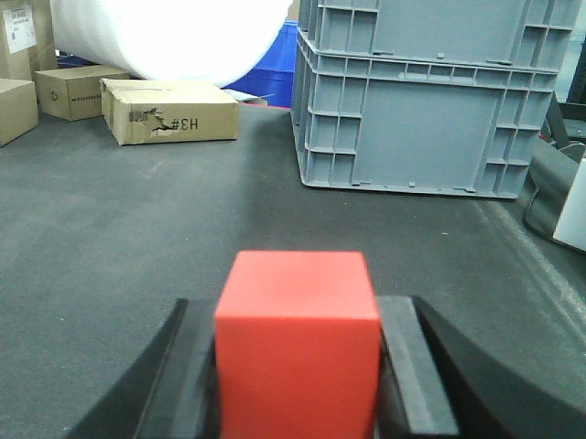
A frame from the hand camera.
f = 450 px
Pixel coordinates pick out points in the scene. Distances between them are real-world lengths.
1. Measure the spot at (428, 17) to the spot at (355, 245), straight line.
Best guess: 36 centimeters.
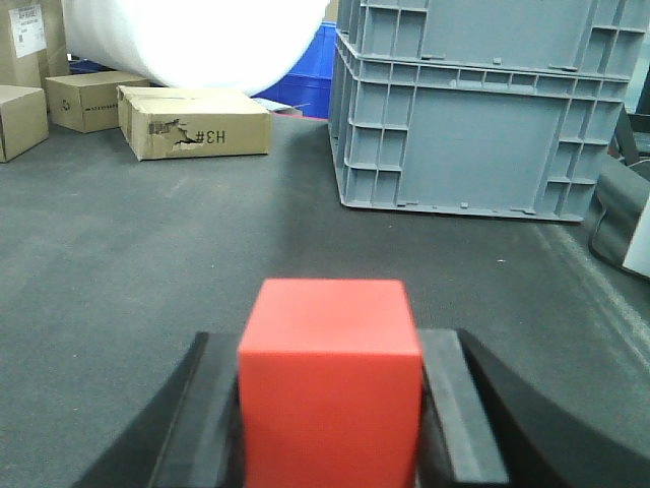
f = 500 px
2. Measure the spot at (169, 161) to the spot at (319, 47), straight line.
Best guess: 78 centimeters.
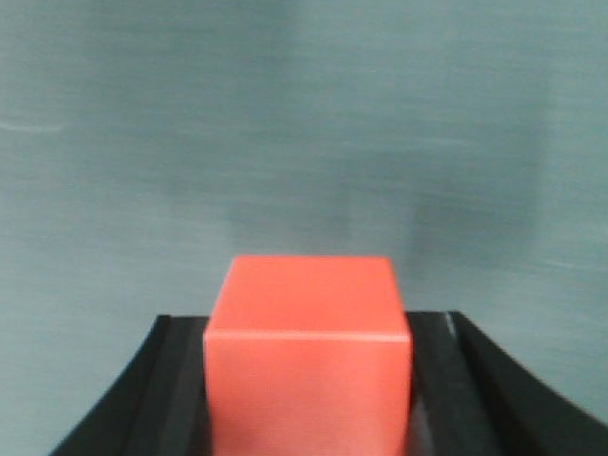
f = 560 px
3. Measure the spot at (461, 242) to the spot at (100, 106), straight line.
Best guess: 10 centimeters.
